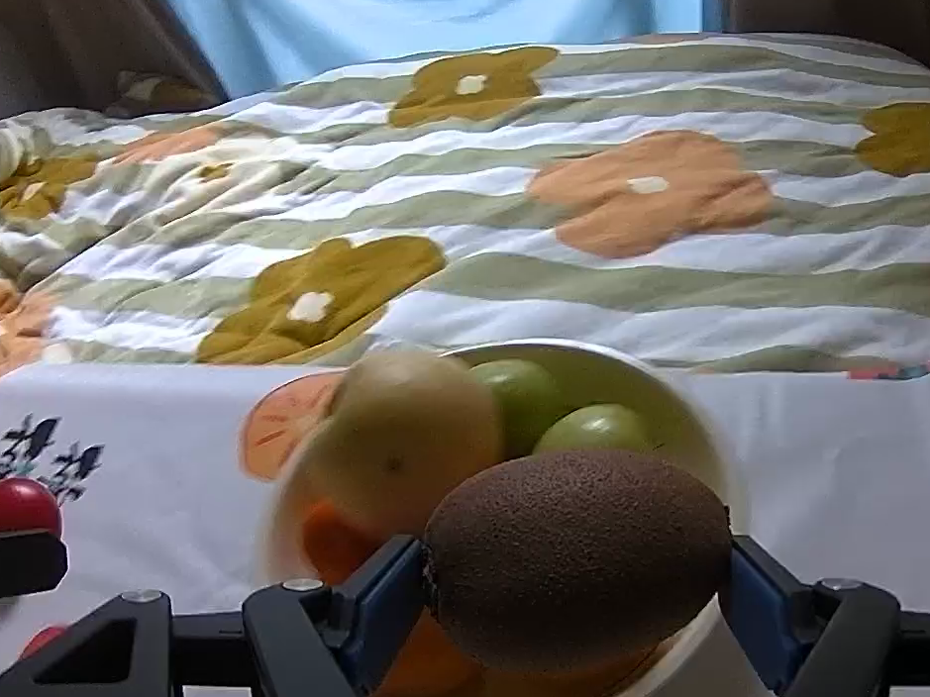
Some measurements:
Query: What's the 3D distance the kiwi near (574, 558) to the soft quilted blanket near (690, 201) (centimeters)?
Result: 76.2 cm.
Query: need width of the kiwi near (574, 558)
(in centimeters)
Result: 5.4 cm.
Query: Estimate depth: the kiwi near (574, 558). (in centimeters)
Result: 12.1 cm.
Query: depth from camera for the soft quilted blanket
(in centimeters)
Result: 83.2 cm.
